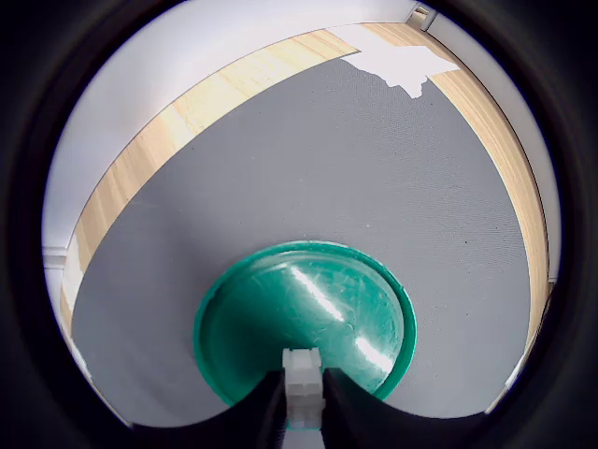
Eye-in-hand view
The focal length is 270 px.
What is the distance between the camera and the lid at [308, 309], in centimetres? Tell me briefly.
Relative to the camera, the lid at [308, 309] sits at a depth of 9 centimetres.
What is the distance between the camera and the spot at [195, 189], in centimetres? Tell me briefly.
Relative to the camera, the spot at [195, 189] sits at a depth of 9 centimetres.
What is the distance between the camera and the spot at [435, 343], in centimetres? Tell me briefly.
Relative to the camera, the spot at [435, 343] sits at a depth of 9 centimetres.
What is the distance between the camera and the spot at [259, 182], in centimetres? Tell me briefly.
Relative to the camera, the spot at [259, 182] sits at a depth of 10 centimetres.
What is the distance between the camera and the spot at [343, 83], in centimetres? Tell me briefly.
Relative to the camera, the spot at [343, 83] sits at a depth of 10 centimetres.
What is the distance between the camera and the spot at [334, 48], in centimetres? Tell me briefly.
Relative to the camera, the spot at [334, 48] sits at a depth of 11 centimetres.
